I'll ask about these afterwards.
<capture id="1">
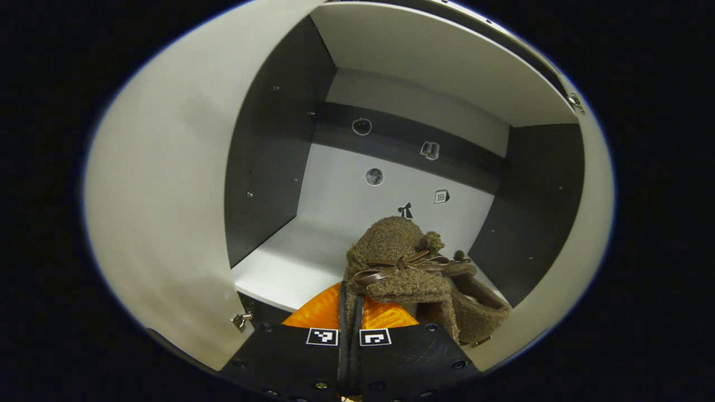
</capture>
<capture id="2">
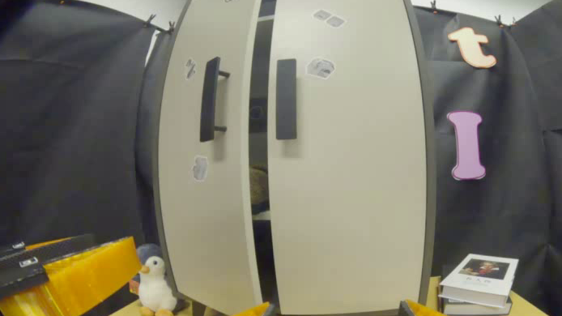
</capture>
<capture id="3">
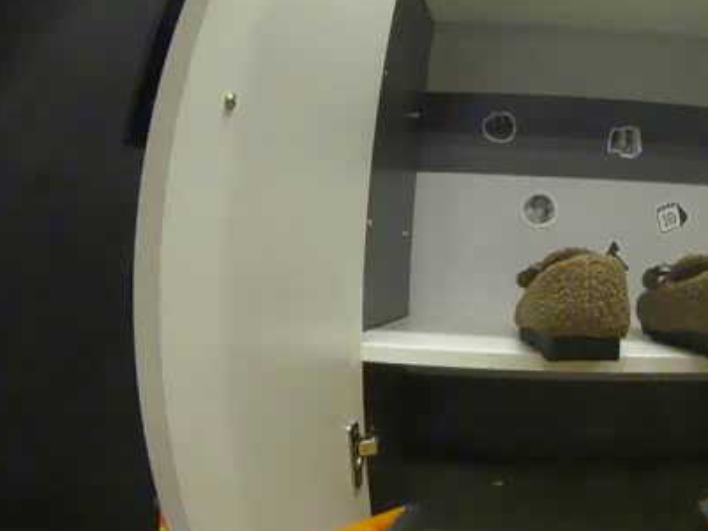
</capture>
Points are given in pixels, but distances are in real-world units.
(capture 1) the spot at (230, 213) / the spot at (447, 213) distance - 44.7 cm.
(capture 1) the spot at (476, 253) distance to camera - 37.9 cm.
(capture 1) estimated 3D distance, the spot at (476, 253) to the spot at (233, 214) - 52.4 cm.
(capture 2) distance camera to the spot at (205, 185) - 37.7 cm.
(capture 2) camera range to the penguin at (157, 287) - 51.9 cm.
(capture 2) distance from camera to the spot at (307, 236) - 38.4 cm.
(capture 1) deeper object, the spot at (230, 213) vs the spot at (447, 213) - The spot at (447, 213).
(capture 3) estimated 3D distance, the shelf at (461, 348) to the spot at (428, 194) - 33.1 cm.
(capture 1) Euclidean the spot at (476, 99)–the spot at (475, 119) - 6.2 cm.
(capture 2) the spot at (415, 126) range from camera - 38.8 cm.
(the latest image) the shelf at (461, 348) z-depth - 42.7 cm.
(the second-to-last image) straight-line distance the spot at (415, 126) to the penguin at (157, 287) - 69.0 cm.
